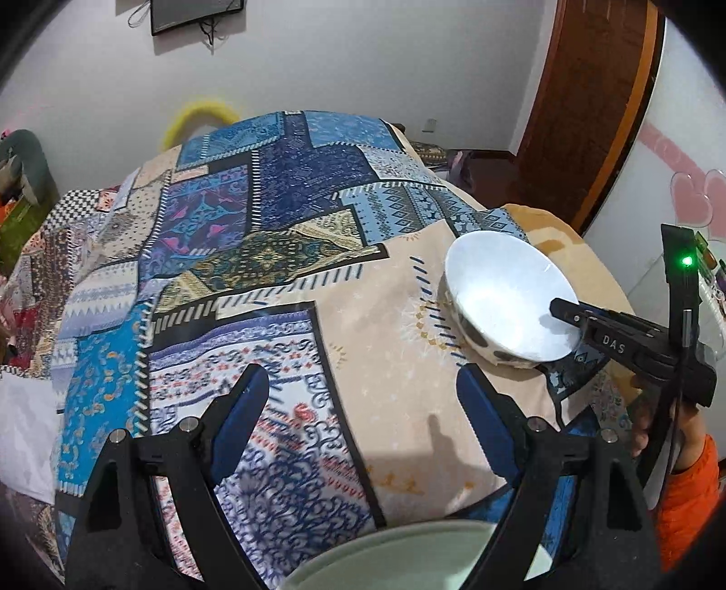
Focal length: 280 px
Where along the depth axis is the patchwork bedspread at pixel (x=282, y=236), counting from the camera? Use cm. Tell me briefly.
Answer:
Somewhere near 34.6 centimeters.
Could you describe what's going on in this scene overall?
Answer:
A bed or similar surface covered in a colourful patchwork cloth fills most of the view, with a pale wall and a brown wooden door behind it. On the right, someone in an orange sleeve holds a black gripper device that is gripping a white bowl. Two dark fingers reach in from the bottom, near a pale green rounded object at the lower edge.
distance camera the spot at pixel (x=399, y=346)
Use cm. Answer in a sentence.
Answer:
It's about 21.5 centimeters away.
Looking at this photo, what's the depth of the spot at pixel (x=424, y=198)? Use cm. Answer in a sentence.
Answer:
The depth is 39.1 centimeters.
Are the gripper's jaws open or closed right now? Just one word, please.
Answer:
Open
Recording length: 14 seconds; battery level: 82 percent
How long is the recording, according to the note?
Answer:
14 seconds
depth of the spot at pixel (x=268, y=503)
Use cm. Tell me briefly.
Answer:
Maybe 13.0 centimeters.
